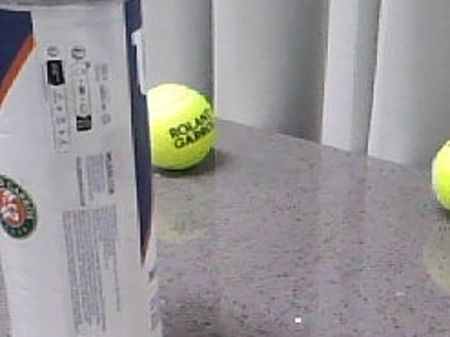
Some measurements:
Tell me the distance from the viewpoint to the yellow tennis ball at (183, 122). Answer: The camera is 69.1 centimetres from the yellow tennis ball at (183, 122).
